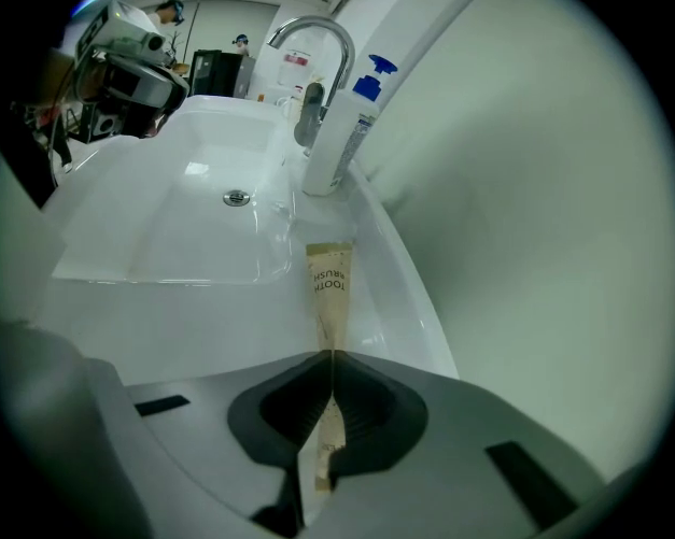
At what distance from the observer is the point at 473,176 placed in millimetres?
208

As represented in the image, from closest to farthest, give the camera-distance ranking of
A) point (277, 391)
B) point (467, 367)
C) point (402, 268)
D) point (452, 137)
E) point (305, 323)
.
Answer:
point (277, 391) → point (305, 323) → point (402, 268) → point (467, 367) → point (452, 137)

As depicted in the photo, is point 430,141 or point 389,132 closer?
point 430,141

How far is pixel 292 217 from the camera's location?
19.6 cm

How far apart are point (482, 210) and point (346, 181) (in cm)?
23.1

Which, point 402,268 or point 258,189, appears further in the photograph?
point 258,189

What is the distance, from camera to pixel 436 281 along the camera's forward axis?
27.0cm

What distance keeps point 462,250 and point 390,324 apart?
0.192 metres

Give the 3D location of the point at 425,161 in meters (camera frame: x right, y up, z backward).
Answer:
(0.192, 0.235, -0.289)

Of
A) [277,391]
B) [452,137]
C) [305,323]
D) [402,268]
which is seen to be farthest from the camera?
[452,137]

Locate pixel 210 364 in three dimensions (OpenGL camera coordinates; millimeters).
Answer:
(-116, -87, -114)

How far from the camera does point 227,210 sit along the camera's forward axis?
31.3 centimetres

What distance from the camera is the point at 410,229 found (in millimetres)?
323

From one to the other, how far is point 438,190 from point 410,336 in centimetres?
28.2

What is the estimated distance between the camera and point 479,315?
0.660ft

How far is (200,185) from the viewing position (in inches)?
12.30

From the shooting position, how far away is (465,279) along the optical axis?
0.228m

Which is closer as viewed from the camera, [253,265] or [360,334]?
[360,334]

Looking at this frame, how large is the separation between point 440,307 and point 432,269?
0.071 metres

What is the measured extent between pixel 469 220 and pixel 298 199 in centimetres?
27.7

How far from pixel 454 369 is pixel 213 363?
0.230 meters

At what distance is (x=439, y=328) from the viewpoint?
5.78 inches

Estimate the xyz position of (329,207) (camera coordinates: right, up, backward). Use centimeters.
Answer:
(-1.1, 9.3, -23.2)
